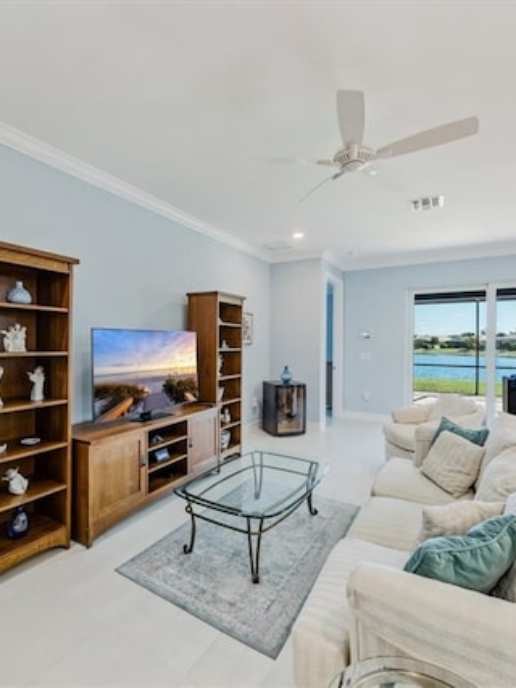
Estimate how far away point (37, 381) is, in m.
2.502
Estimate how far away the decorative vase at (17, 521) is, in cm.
229.3
